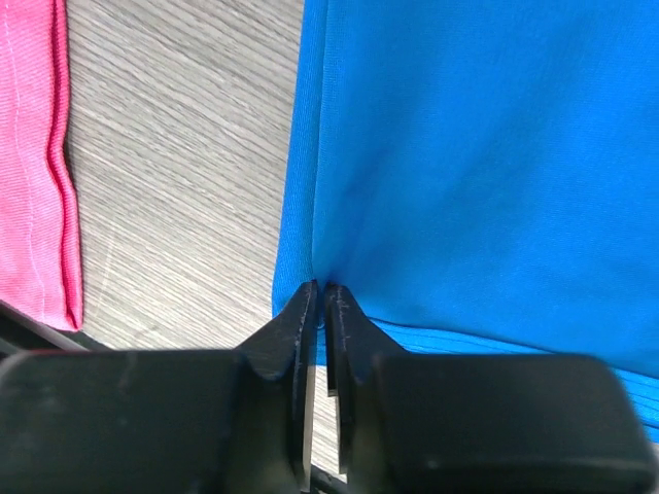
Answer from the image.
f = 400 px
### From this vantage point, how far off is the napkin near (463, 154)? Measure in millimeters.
About 128 mm

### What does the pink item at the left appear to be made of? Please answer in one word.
Fabric

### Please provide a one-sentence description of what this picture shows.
A black two-fingered gripper is positioned over the corner of a folded blue cloth on a grey wood-grain surface, with a folded pink cloth at the left.

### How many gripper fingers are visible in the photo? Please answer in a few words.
Two gripper fingers

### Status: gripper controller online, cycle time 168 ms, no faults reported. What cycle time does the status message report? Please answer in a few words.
168 ms

